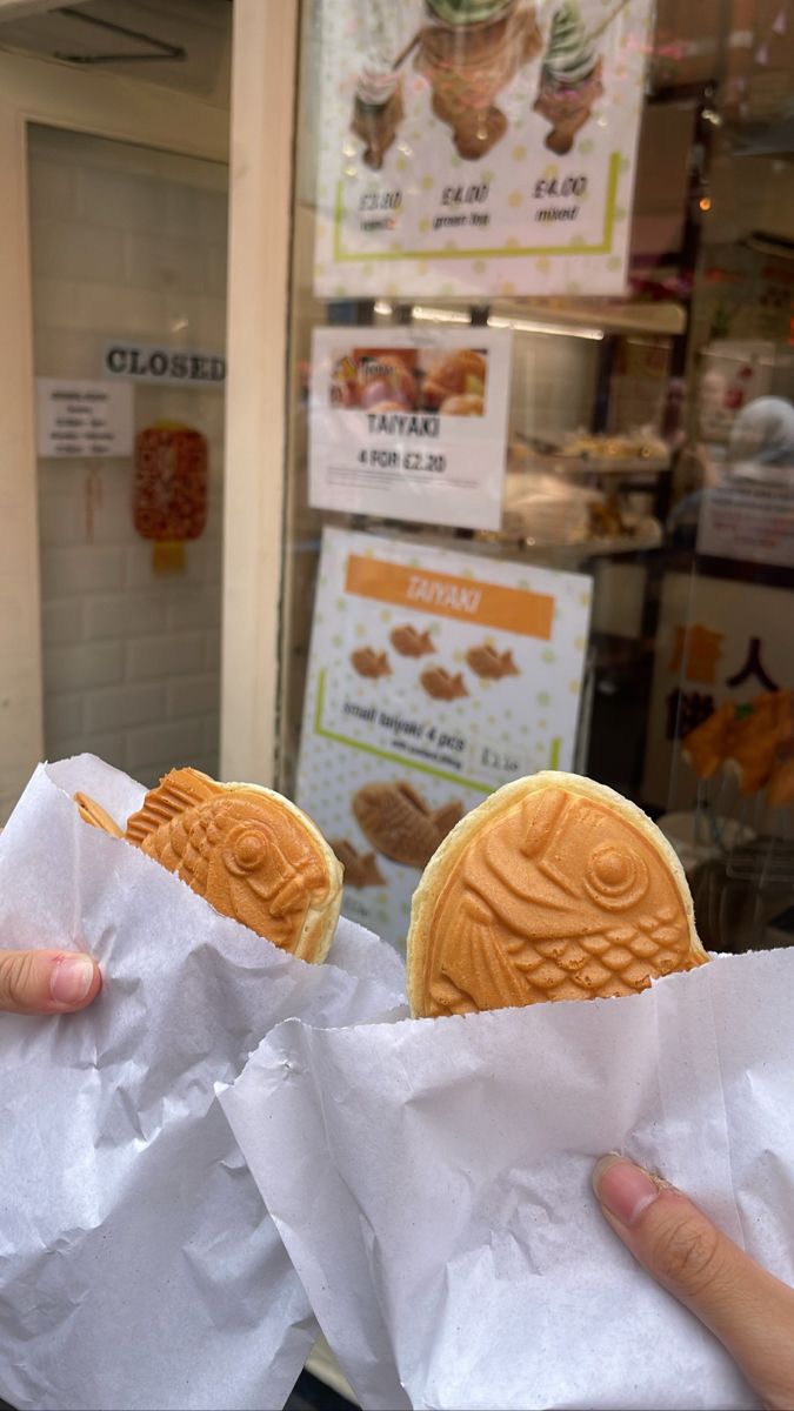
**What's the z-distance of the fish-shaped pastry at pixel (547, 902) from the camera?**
about 18 in

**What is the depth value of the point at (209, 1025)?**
about 20 in

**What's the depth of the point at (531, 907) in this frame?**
about 18 in

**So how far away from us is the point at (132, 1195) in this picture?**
about 19 in

